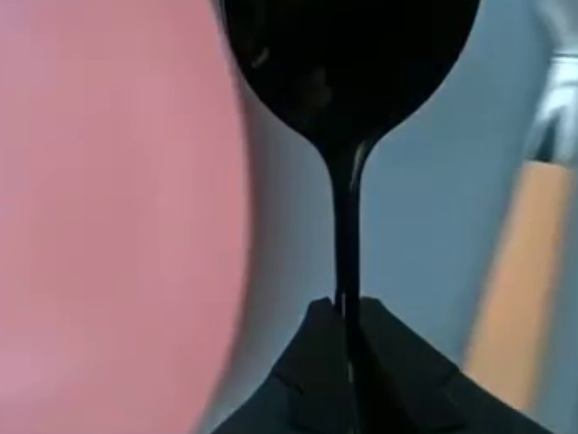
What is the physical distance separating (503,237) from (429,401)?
0.247ft

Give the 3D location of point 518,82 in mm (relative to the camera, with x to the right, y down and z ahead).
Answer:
(52, -30, 123)

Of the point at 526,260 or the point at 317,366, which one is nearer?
the point at 317,366

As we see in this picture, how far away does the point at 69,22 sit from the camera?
0.159 metres

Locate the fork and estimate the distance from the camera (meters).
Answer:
(550, 111), 0.120 meters

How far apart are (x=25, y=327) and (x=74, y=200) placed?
0.055 metres

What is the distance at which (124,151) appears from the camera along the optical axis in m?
0.162

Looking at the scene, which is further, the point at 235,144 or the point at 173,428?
the point at 173,428

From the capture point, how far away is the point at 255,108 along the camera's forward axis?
146 mm

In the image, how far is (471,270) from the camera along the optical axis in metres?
0.134

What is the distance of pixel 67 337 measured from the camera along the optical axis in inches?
7.38

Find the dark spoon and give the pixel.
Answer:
(352, 27)

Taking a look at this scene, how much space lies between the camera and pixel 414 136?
0.438 feet

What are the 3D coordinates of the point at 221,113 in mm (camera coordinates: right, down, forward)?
(-18, -27, 144)

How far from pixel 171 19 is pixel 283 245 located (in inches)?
2.64

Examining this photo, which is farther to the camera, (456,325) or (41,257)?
(41,257)

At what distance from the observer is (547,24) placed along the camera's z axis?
0.390ft

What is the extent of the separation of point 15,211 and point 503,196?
0.501 ft

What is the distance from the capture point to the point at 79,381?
0.189 metres
